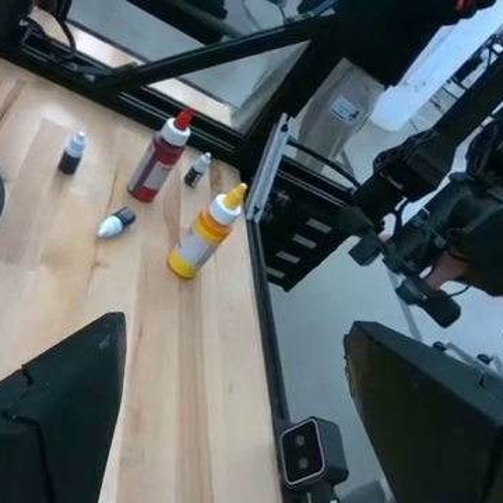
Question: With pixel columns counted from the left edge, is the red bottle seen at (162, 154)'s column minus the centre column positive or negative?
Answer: Negative

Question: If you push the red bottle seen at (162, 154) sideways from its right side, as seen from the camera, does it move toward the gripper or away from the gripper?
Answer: Away from the gripper

